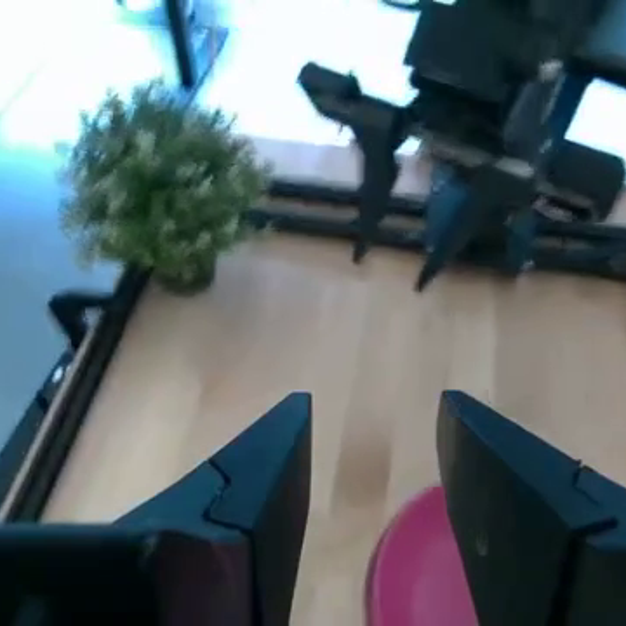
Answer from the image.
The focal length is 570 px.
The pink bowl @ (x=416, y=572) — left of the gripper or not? no
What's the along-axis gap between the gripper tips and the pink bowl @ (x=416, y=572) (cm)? Around 18.6 cm to go.
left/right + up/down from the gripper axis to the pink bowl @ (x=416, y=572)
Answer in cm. Shift 4.7 cm right and 22.0 cm down.
